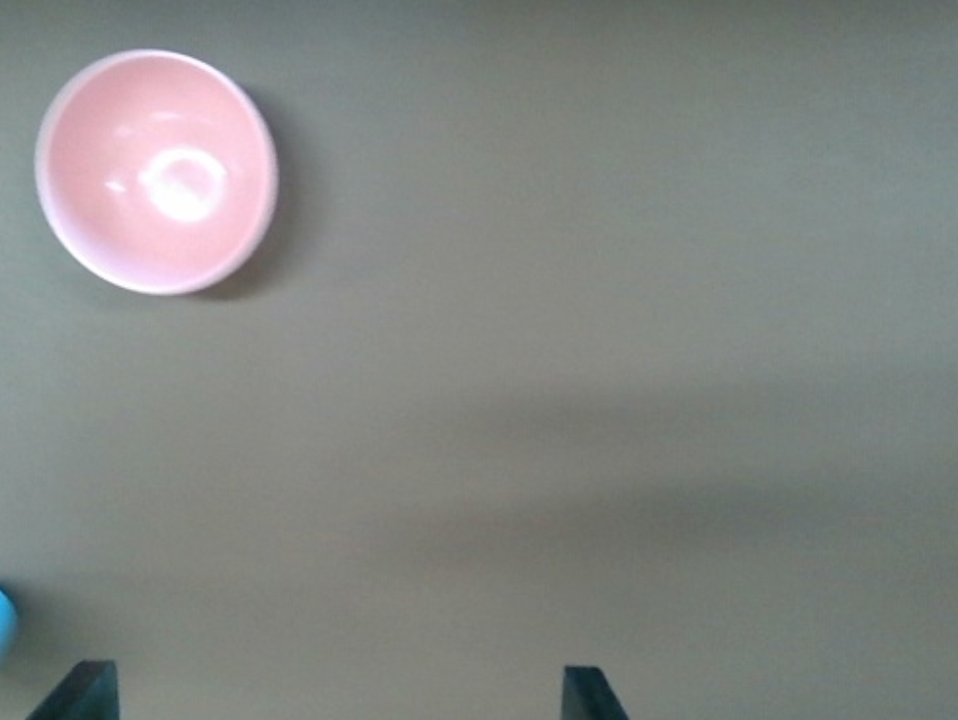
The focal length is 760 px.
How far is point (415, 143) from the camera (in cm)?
47.9
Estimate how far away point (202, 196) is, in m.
0.471
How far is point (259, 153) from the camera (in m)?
0.441
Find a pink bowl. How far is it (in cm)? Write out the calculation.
Position in the image: (155, 151)
Edges: (156, 51), (156, 292)
Size in the image = 292 - 51 = 241 px
Real size: about 13.6 cm
Distance from the camera = focal length * real size / size in the image = 760 * 13.6 / 241 = 42.9 cm
